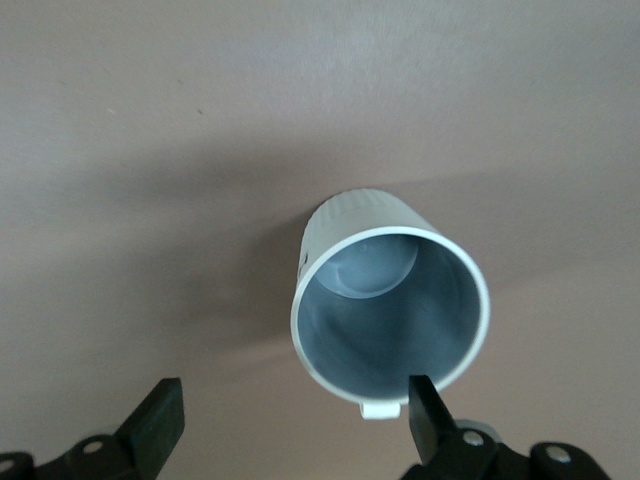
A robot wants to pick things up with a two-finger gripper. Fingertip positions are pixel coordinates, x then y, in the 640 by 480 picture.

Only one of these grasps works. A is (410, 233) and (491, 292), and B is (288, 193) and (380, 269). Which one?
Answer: B

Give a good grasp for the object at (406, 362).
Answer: [[283, 325], [431, 205]]

